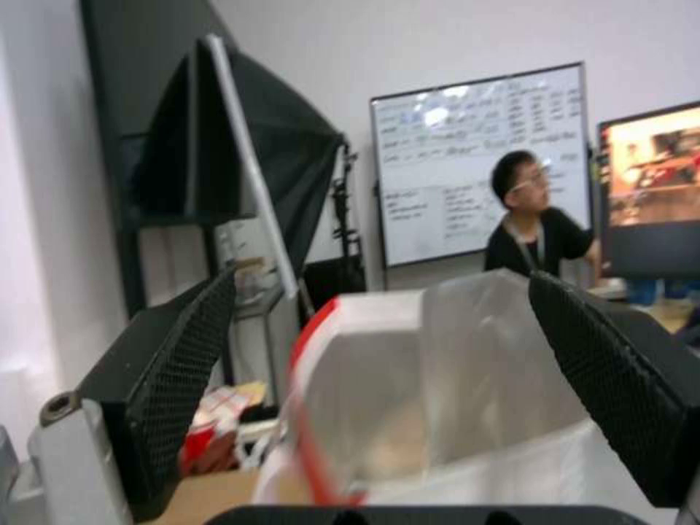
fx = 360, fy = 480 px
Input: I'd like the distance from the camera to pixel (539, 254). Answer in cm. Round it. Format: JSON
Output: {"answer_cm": 177}
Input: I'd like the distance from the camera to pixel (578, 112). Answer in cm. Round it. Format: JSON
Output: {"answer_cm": 252}
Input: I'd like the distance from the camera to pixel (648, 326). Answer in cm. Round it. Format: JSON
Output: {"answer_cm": 8}
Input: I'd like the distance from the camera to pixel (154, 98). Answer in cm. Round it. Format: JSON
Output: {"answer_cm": 86}
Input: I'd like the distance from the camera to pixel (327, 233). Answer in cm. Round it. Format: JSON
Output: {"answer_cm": 276}
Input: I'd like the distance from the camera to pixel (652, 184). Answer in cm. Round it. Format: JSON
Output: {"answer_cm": 99}
